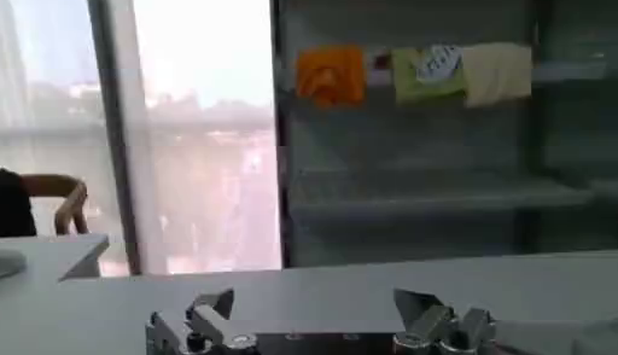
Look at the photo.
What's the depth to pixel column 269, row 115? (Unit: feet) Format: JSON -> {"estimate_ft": 5.4}
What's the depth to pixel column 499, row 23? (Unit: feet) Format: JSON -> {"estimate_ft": 4.8}
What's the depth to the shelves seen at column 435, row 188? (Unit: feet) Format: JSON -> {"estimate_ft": 4.2}
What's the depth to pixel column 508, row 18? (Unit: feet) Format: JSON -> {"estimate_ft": 4.8}
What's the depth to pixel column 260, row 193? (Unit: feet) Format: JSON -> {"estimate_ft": 5.6}
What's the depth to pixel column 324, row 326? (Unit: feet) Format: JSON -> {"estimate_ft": 1.5}
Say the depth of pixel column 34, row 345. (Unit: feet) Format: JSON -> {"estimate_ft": 1.4}
